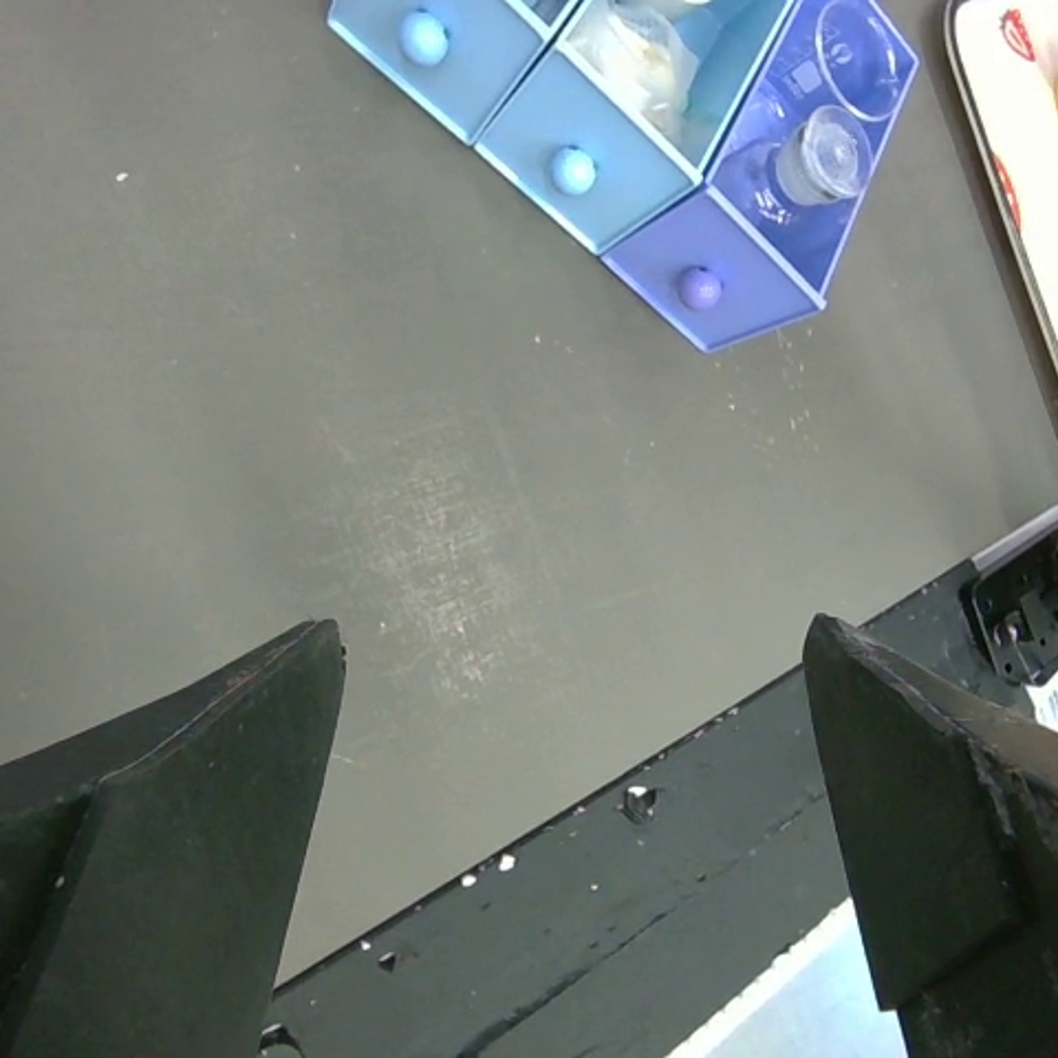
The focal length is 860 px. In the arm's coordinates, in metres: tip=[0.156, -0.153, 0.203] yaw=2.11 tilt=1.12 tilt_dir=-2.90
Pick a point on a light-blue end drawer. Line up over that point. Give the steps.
Light-blue end drawer: at (457, 56)
Going straight down, the gripper lands at: (308, 658)
Offset right in the picture ≈ 0.035 m
Offset up in the picture ≈ 0.230 m
Picture right, in the arm's axes = (cos(yaw), sin(yaw)) = (cos(2.11), sin(2.11)) = (-0.513, 0.858)
Picture up, in the arm's axes = (-sin(yaw), cos(yaw)) = (-0.858, -0.513)
Move = offset right × picture right + offset up × picture up = 0.035 × (-0.513, 0.858) + 0.230 × (-0.858, -0.513) = (-0.215, -0.088) m
Target = tip + move = (0.156, -0.153) + (-0.215, -0.088) = (-0.059, -0.241) m
Length of the move = √((-0.215)² + (-0.088)²) = 0.232 m
Lined up already (within 0.02 m)? 0.232 ≥ 0.02, so no
